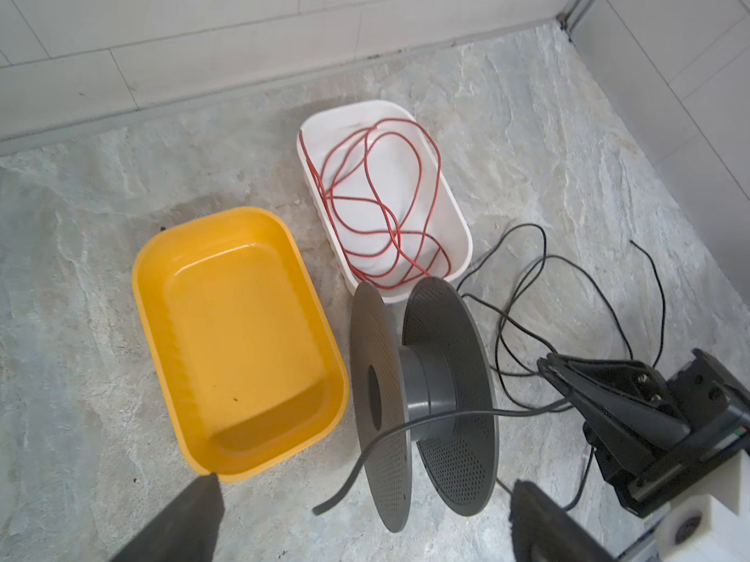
I need to line up with the yellow bin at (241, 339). How far sideways?
=> 13.6 cm left
Is the grey spool left or right of the gripper, and by how much?
=> 4.8 cm right
How far forward along the gripper's pointing direction does the grey spool sit relative to the gripper's fingertips?
=> 18.3 cm
